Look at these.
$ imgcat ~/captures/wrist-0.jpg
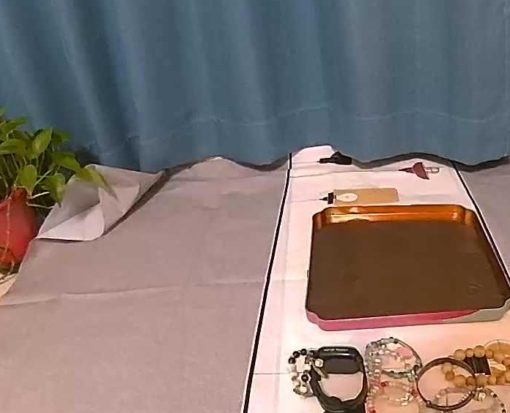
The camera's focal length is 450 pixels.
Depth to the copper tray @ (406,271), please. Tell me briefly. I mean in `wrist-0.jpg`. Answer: Somewhere near 57.5 centimeters.
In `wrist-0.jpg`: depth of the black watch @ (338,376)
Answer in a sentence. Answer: It's 44.1 centimeters away.
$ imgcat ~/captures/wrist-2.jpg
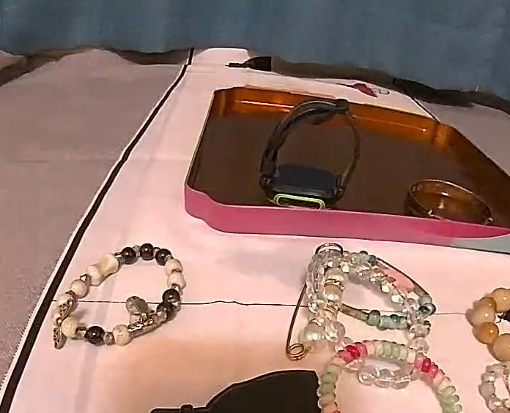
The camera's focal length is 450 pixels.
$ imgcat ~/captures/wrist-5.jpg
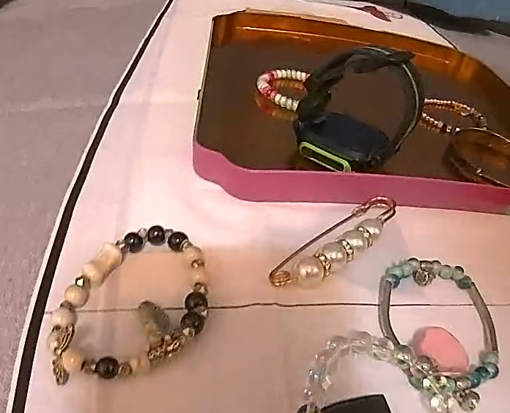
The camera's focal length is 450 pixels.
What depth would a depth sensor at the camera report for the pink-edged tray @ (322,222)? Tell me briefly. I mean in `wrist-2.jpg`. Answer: About 24.8 centimeters from the camera.
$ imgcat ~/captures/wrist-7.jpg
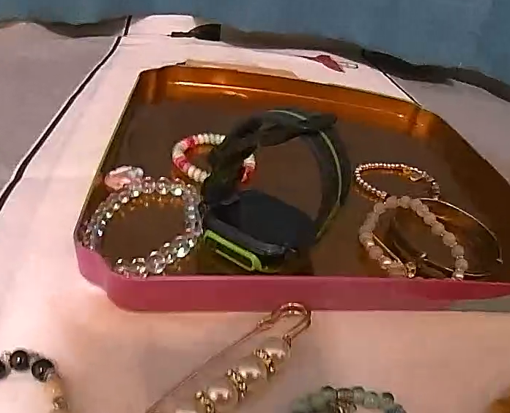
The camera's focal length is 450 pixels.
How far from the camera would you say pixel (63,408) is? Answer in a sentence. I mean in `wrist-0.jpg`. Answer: I'd say 47.8 centimeters.
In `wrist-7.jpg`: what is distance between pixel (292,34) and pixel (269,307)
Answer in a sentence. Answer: It comes to 44.7 centimeters.
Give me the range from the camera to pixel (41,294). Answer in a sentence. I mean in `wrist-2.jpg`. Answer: It's roughly 19.6 centimeters from the lens.
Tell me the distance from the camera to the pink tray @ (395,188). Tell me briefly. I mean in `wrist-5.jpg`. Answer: Somewhere near 20.5 centimeters.
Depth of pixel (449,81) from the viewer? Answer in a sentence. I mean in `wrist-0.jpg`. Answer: I'd estimate 73.3 centimeters.
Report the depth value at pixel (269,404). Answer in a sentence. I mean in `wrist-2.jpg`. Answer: It's roughly 14.9 centimeters from the lens.
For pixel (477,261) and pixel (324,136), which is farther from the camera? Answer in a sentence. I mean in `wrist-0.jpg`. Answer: I'd go with pixel (324,136).
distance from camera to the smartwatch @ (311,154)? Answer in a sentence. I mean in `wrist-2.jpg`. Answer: The depth is 37.0 centimeters.
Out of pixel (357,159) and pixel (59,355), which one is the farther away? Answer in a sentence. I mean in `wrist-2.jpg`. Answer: I'd go with pixel (357,159).
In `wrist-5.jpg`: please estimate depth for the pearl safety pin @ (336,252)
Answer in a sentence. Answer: I'd estimate 18.2 centimeters.
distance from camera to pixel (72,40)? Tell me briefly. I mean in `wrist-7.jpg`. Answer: Maybe 50.5 centimeters.
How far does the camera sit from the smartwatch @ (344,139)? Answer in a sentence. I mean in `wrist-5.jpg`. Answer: It's about 22.9 centimeters away.
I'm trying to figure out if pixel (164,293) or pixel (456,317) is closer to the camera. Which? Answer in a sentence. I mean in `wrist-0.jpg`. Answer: I'd say pixel (456,317).
